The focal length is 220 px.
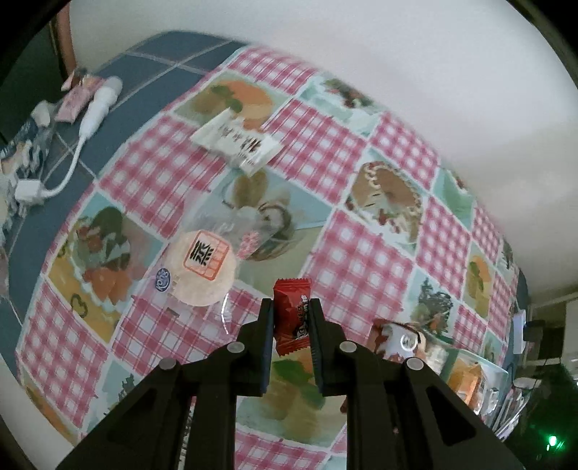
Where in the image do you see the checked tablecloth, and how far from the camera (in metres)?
[361, 260], 0.230 metres

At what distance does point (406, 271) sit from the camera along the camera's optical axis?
0.797ft

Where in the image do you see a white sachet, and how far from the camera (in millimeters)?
(237,143), 207 millimeters

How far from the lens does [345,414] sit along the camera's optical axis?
0.18 m

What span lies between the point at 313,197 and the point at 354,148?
105mm

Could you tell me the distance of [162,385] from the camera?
0.05 m

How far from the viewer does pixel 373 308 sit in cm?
22.0

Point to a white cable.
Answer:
[90, 119]

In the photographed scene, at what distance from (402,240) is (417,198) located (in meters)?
0.08

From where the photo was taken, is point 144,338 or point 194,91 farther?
point 194,91

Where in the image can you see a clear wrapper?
(202, 266)

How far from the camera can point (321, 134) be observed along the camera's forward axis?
0.849ft

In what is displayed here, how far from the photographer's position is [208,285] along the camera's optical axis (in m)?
0.15

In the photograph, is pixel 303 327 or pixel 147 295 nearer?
pixel 303 327

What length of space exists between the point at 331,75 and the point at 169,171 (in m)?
0.31

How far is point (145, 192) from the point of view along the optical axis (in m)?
0.19

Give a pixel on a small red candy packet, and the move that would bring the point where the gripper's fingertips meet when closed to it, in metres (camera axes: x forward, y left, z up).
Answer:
[291,318], offset (-0.021, -0.002, -0.001)

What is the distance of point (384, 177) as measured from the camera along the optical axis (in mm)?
268

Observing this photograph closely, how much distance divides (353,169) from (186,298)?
23.5 centimetres

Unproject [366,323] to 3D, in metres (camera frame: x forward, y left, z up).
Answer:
(0.214, -0.082, -0.078)

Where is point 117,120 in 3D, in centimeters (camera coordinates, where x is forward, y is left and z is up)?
(19.5, 23.2, 17.3)

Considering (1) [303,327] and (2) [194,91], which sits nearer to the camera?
(1) [303,327]
